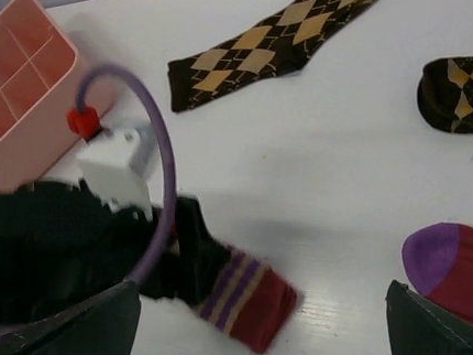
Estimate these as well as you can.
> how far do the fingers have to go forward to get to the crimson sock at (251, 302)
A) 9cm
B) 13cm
B
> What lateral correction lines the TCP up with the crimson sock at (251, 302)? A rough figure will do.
Left 2cm
